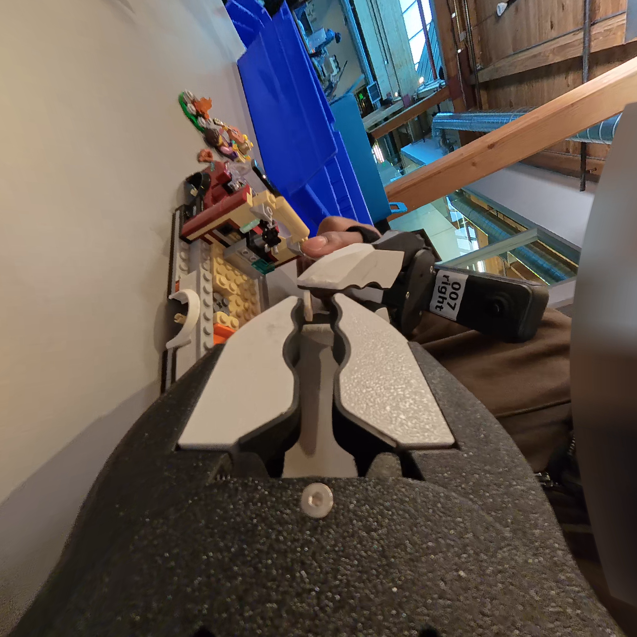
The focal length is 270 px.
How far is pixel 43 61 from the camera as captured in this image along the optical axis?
13.2 cm

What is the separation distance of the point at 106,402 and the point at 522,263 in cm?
445.3

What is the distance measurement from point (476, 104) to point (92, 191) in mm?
6739

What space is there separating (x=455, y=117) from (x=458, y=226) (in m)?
1.814

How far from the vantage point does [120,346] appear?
0.119 m

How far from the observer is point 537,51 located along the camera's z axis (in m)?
3.131

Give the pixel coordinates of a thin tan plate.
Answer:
[307, 308]

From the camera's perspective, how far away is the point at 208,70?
315mm

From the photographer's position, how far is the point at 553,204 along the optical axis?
2966 mm

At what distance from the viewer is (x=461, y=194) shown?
15.861ft

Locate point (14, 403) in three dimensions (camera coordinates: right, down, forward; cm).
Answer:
(-9.6, 2.7, 8.5)

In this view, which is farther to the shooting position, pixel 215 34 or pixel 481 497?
pixel 215 34

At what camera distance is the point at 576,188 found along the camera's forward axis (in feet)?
9.808

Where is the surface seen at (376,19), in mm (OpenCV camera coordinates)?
(1052, -5474, 4886)

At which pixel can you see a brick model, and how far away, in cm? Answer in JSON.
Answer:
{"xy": [241, 220], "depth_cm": 16.3}

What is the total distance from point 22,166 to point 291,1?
1.571 m

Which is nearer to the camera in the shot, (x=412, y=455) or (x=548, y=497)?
(x=412, y=455)

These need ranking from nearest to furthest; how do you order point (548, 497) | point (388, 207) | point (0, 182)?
point (0, 182) → point (548, 497) → point (388, 207)

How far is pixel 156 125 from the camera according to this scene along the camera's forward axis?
0.194 metres
